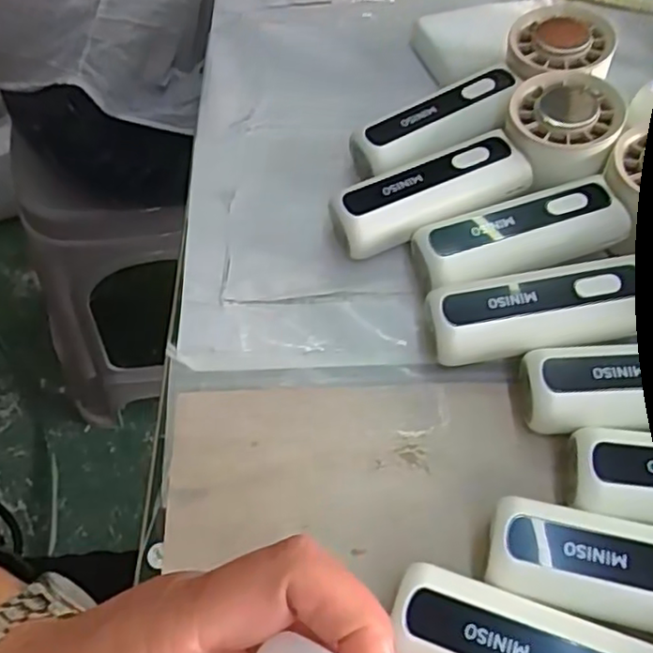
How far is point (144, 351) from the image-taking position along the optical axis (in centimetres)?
97.6

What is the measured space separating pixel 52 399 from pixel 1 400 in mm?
85

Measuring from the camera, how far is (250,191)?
37.5 centimetres

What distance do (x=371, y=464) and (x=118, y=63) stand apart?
41.4 centimetres

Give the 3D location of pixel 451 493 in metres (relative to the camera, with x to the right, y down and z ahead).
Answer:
(0.055, 0.072, 0.287)

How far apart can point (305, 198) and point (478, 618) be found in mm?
233

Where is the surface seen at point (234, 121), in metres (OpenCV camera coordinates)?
(-0.057, -0.125, 0.403)

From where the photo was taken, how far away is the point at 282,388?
31.2 cm

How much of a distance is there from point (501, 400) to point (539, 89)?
0.169m

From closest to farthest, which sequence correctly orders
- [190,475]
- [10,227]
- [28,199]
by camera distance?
[190,475], [28,199], [10,227]

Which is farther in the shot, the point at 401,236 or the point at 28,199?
the point at 28,199

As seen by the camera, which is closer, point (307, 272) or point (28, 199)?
point (307, 272)

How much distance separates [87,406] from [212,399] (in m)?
0.830

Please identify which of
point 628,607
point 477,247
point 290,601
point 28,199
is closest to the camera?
point 290,601

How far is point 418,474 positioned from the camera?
291 millimetres

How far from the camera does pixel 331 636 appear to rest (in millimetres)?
174

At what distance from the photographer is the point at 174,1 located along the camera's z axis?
19.72 inches

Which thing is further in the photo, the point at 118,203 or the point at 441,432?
the point at 118,203

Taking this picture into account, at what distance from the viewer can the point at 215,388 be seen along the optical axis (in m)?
0.311

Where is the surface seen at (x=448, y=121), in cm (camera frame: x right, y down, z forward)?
(6.7, -11.2, 36.0)

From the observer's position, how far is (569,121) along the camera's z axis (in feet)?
1.104

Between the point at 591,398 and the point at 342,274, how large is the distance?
0.442 ft

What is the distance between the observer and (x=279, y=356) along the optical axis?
32.1 cm
